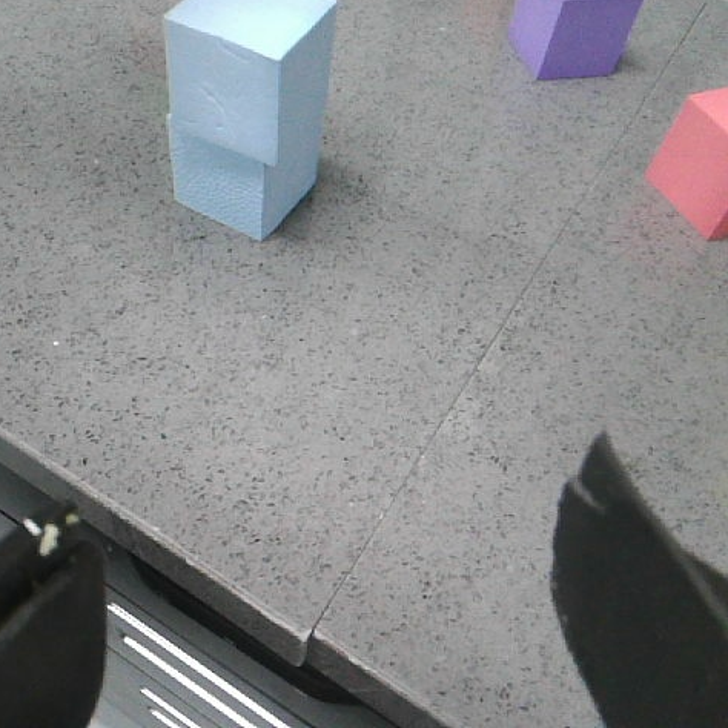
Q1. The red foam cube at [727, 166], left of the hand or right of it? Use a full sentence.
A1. To center on the red foam cube at [727, 166], the arm must translate right.

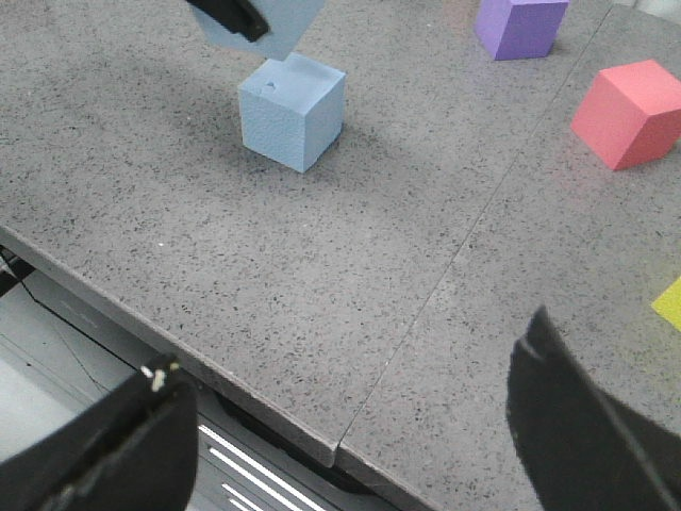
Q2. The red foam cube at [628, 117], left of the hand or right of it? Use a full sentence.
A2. To center on the red foam cube at [628, 117], the arm must translate right.

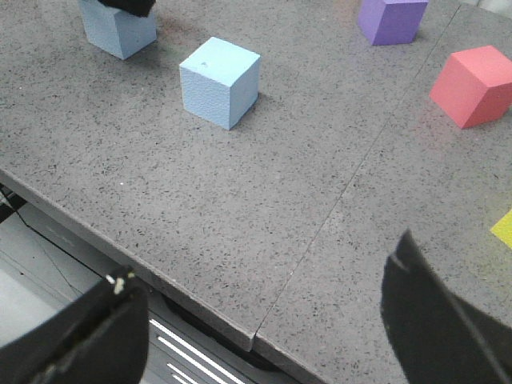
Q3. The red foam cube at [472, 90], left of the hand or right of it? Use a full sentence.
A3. To center on the red foam cube at [472, 90], the arm must translate right.

